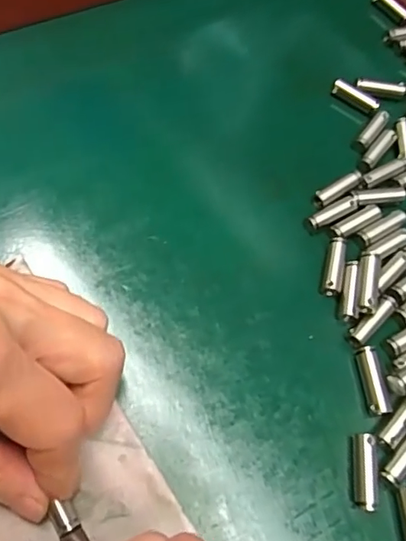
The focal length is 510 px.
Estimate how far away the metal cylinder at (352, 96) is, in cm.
25.7
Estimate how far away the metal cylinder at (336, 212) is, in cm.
22.3
